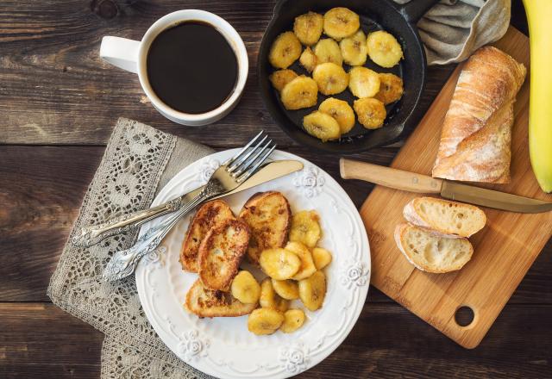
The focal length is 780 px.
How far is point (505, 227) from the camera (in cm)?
74.6
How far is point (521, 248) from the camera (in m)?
0.746
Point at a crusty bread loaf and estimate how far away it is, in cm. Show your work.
Pixel: (480, 119)
Endpoints: (465, 179), (498, 50)
Span in the image = √((498 - 465)² + (179 - 50)²) = 133 px
Physical span ≈ 12.3 cm
Depth = focal length · physical span / span in the image = 780 · 12.3 / 133 = 72.1 cm
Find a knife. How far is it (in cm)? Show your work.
Pixel: (175, 204)
Endpoints: (72, 240), (301, 163)
Span in the image = √((301 - 72)² + (240 - 163)²) = 242 px
Physical span ≈ 22.1 cm
Depth = focal length · physical span / span in the image = 780 · 22.1 / 242 = 71.2 cm
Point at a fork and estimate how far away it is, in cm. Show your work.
Pixel: (209, 191)
Endpoints: (103, 279), (271, 139)
Span in the image = √((271 - 103)² + (279 - 139)²) = 219 px
Physical span ≈ 19.9 cm
Depth = focal length · physical span / span in the image = 780 · 19.9 / 219 = 70.9 cm
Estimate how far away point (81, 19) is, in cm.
74.7
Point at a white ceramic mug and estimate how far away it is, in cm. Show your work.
Pixel: (140, 52)
Endpoints: (102, 44), (247, 78)
Span in the image = √((247 - 102)² + (78 - 44)²) = 149 px
Physical span ≈ 12.9 cm
Depth = focal length · physical span / span in the image = 780 · 12.9 / 149 = 67.5 cm
